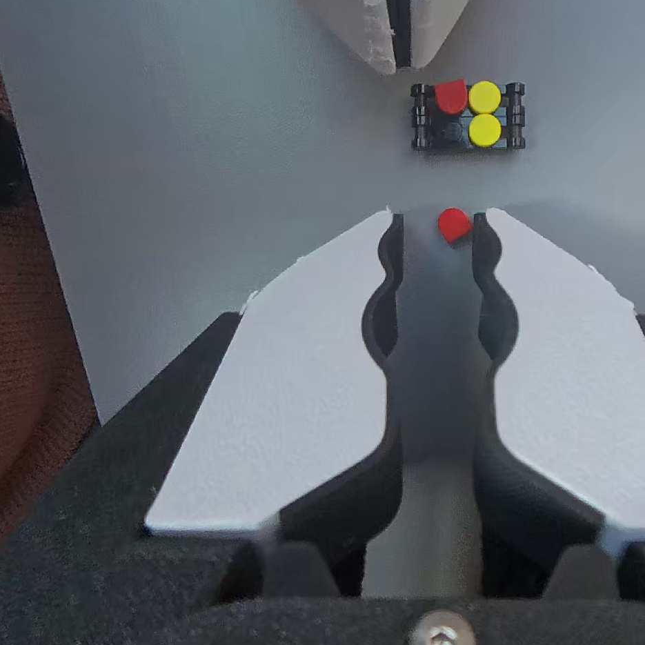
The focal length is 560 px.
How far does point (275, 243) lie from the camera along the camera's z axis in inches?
5.99

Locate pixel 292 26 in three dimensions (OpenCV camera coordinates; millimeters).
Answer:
(-7, -80, 144)

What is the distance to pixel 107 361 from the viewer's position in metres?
0.165

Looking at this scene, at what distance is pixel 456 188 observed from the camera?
140 mm

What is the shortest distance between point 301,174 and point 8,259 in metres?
0.108

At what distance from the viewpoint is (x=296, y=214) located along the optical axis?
15.0 cm

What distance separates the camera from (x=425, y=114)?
0.133 meters

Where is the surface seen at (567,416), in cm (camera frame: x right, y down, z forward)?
(3.4, 1.2, 7.2)

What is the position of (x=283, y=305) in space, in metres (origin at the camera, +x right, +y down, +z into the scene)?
(-0.005, -0.004, 0.099)

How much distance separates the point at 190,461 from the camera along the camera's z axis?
3.02 inches

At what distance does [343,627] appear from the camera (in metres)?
0.055

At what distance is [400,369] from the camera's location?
149 millimetres

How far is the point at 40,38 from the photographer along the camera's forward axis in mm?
159
